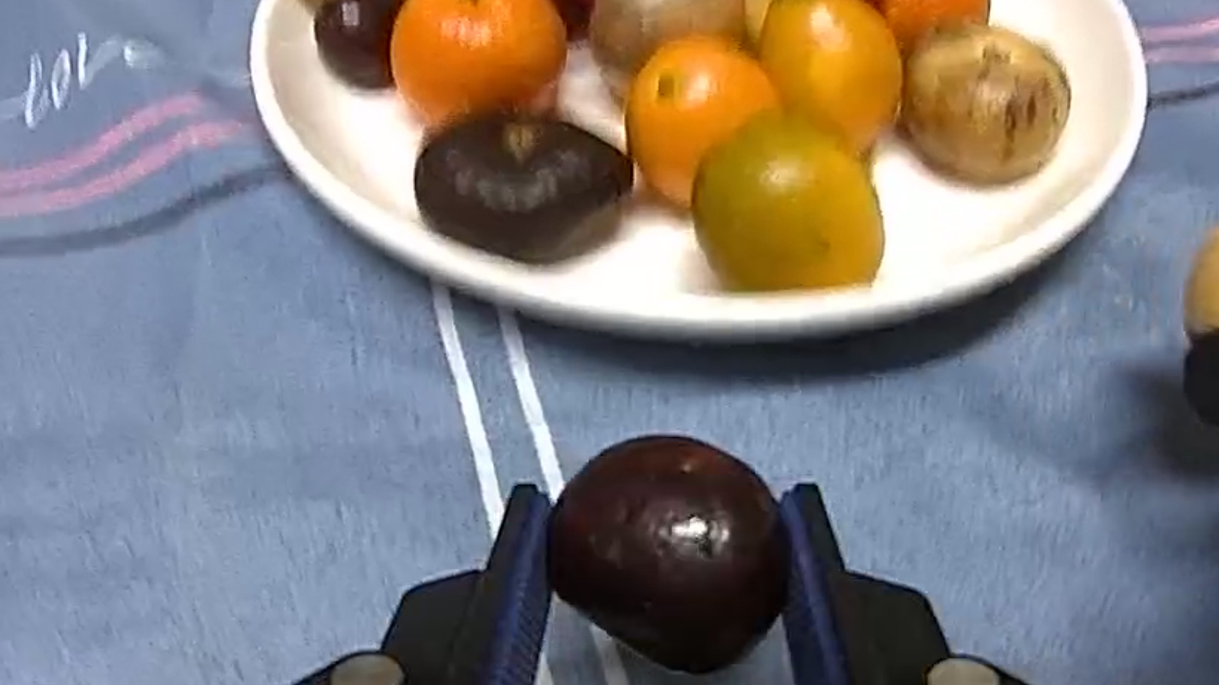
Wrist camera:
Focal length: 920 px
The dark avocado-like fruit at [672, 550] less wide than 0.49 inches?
No.
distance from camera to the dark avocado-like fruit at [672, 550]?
4.1 inches.
